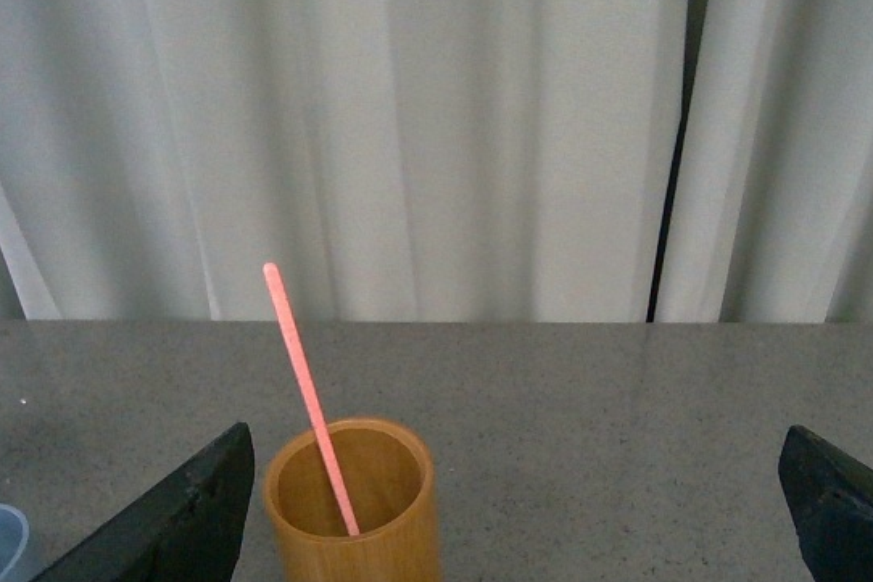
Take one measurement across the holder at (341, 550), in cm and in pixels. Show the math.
Real size ≈ 6.8 cm
Edge pixels: (281, 554), (437, 544)
Apparent size = √((437 - 281)² + (554 - 544)²) = 156 px
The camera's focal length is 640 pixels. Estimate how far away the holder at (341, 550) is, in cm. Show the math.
Depth = focal length × real size / apparent size = 640 × 6.8 / 156 = 27.9 cm
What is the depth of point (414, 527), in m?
0.271
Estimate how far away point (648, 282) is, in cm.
62.2
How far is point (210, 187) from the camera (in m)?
0.584
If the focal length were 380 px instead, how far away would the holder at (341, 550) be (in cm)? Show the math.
Depth = focal length × real size / apparent size = 380 × 6.8 / 156 = 16.6 cm
